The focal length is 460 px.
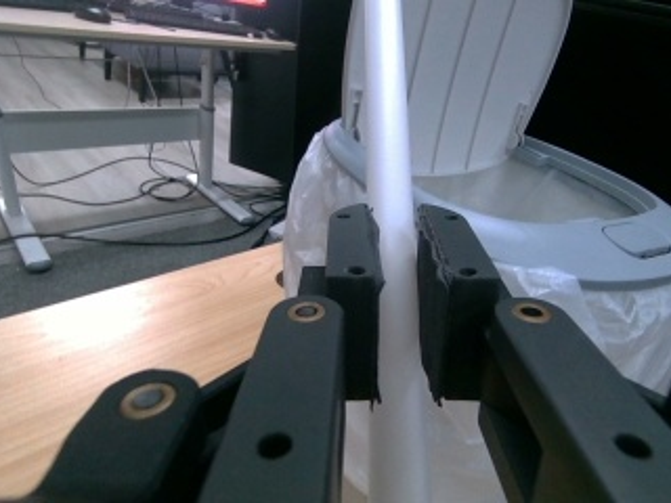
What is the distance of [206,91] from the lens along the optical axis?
6.362ft

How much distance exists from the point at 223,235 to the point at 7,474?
5.107 ft

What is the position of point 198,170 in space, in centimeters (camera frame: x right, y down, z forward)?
(-63.2, -37.6, 214.7)

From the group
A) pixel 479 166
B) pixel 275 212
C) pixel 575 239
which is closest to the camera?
pixel 575 239

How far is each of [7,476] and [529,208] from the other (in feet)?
1.323

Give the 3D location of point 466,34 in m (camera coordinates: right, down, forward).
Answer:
(0.081, -0.134, 0.274)

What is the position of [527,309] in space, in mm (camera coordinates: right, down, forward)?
(33, 10, 76)

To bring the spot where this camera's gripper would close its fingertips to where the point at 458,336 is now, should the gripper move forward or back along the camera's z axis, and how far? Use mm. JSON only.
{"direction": "back", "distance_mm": 28}

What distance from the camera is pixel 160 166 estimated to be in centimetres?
230.0

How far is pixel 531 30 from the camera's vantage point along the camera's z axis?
28.7 centimetres

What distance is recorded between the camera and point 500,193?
33.4 centimetres

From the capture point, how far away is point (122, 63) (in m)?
3.506

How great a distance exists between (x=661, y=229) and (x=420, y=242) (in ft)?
0.573

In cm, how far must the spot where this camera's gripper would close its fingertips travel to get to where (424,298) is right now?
1.2

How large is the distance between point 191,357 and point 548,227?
1.145ft

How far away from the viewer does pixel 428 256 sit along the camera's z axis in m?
0.096

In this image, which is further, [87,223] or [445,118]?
[87,223]

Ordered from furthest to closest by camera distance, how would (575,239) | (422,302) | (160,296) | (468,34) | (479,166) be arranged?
(160,296), (479,166), (468,34), (575,239), (422,302)

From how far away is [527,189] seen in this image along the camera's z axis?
0.326 meters

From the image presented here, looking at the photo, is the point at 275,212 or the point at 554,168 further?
the point at 275,212

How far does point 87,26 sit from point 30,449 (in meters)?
1.276

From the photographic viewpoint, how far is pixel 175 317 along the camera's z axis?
1.561 feet

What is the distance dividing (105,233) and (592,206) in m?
1.743

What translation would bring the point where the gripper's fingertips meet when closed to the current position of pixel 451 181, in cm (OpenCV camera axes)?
(6.8, -5.8, 21.7)

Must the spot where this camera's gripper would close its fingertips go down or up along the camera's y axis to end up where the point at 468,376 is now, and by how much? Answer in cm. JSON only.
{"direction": "down", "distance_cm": 1.8}

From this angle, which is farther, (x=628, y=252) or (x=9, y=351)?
(x=9, y=351)

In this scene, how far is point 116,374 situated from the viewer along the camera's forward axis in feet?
1.317
